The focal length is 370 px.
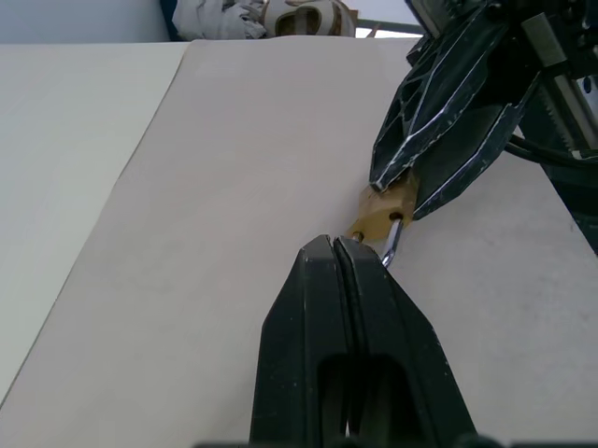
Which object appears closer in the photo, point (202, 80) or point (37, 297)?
point (37, 297)

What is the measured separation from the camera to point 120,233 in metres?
0.293

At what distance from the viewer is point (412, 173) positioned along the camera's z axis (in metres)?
0.114

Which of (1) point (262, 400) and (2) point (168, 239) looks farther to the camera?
(2) point (168, 239)

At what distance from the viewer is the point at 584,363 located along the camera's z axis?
0.209 meters

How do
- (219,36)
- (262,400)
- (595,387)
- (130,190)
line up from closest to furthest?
(262,400) → (595,387) → (130,190) → (219,36)

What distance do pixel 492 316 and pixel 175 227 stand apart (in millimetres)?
237

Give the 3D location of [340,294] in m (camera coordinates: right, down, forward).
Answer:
(0.008, 0.013, 0.069)

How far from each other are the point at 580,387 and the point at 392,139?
0.637 feet

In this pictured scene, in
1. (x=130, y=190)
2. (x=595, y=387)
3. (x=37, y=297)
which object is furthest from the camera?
(x=130, y=190)

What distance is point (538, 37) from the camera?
0.383ft

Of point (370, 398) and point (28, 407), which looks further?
point (28, 407)

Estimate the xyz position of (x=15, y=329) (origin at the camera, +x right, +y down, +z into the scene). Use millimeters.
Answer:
(-187, 69, 239)

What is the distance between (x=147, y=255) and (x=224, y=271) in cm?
6.4

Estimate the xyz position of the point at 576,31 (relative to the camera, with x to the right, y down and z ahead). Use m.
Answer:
(0.086, -0.060, 0.113)

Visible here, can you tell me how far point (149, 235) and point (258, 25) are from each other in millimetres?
775

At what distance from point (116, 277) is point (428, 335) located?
25.4 centimetres

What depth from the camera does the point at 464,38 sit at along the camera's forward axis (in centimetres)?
11.2

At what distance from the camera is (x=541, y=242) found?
266 mm

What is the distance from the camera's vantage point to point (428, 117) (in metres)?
0.105

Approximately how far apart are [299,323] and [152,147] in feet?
1.151

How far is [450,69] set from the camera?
4.27 inches

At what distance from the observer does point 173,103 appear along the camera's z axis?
42.6 cm
